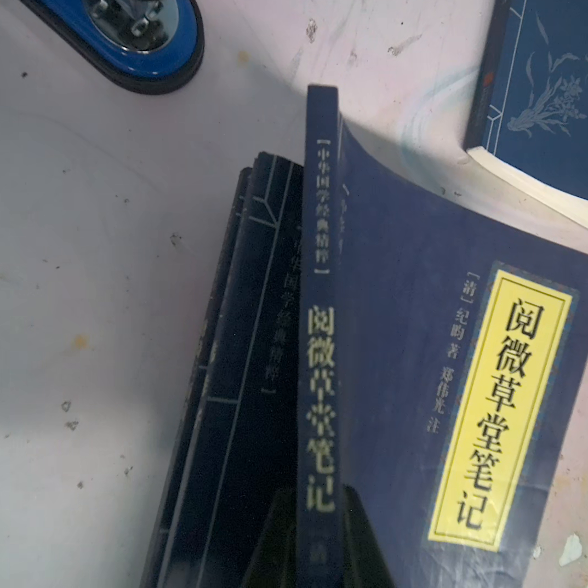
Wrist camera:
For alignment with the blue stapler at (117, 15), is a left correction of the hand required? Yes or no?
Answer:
yes
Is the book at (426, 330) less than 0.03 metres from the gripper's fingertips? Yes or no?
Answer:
no
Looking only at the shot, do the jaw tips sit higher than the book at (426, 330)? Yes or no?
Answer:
No.
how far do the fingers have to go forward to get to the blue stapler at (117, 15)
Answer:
The blue stapler at (117, 15): 3.0 inches.
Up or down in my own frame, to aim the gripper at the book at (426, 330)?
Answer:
It's up.
